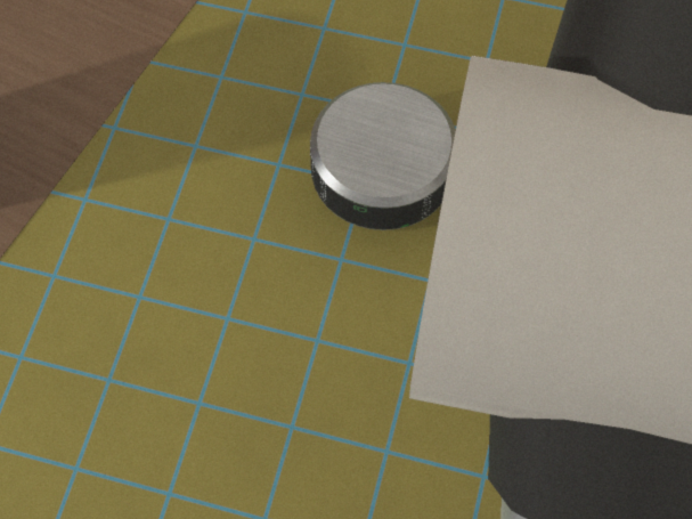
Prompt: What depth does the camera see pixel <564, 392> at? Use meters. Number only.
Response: 0.323

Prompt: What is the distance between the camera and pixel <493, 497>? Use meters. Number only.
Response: 0.657

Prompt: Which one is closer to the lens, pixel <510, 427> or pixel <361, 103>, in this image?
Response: pixel <510, 427>

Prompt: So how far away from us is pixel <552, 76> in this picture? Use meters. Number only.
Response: 0.332

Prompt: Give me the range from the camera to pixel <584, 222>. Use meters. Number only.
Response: 0.306

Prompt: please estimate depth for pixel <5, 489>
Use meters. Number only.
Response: 0.656

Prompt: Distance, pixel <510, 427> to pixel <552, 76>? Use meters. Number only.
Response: 0.099

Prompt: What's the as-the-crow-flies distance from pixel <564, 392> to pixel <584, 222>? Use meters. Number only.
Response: 0.047

